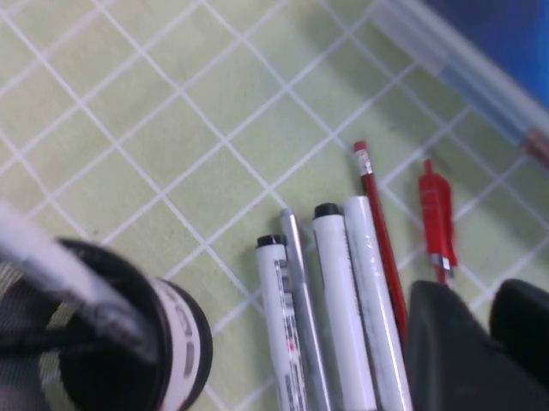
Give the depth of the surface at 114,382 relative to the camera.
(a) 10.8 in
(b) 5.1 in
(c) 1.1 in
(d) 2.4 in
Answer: a
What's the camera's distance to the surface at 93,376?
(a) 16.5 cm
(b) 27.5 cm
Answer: b
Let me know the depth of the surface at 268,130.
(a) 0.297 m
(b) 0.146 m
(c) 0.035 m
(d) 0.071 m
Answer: a
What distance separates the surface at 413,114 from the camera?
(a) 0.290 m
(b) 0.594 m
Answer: a
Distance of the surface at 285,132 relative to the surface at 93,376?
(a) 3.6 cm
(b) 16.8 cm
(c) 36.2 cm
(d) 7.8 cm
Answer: b
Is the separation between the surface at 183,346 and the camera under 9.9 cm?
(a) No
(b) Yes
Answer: a
